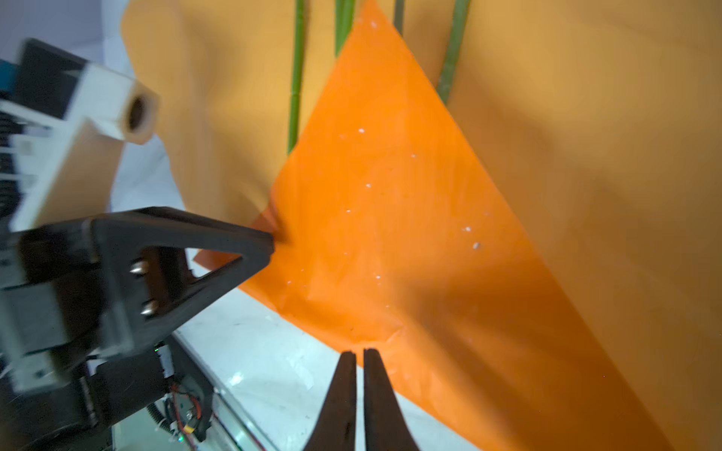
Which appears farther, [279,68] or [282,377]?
[282,377]

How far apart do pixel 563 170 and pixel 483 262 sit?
0.04 metres

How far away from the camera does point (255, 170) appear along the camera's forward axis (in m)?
0.19

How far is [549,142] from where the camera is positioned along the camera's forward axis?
9.2 centimetres

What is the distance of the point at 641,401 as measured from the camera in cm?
8.4

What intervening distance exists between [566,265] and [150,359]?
0.39 metres

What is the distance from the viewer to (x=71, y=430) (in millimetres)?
227

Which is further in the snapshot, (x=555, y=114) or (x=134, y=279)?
(x=134, y=279)

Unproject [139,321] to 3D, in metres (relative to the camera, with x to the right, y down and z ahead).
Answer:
(-0.107, 0.048, 0.125)

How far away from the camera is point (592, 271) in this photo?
8.8 centimetres

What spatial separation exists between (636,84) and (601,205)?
36 mm

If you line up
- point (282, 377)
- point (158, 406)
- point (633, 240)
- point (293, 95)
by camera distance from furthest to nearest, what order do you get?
point (158, 406) > point (282, 377) > point (293, 95) > point (633, 240)

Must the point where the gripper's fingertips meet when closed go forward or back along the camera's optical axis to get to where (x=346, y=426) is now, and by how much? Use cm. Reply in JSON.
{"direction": "back", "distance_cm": 3.3}

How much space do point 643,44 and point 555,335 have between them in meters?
0.09

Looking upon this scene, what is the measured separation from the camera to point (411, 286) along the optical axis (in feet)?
0.41

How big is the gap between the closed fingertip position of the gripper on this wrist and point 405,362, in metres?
0.05

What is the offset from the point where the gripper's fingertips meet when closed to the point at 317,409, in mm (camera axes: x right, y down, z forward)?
(-26, 75, 83)

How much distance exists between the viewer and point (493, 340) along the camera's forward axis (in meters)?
0.11

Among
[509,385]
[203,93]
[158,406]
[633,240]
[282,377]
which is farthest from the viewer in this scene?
[158,406]

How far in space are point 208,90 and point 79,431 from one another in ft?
1.02

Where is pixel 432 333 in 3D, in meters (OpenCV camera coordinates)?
(0.036, 0.051, 0.120)

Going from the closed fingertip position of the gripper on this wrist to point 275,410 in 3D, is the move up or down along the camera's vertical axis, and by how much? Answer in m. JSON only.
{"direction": "down", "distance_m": 0.097}

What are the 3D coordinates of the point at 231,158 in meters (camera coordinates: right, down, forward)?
(-0.105, -0.047, 0.211)

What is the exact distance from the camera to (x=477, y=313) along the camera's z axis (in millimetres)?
110

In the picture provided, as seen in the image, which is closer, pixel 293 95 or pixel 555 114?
pixel 555 114

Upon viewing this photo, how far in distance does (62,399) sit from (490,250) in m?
0.36

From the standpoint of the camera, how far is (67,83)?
0.12m
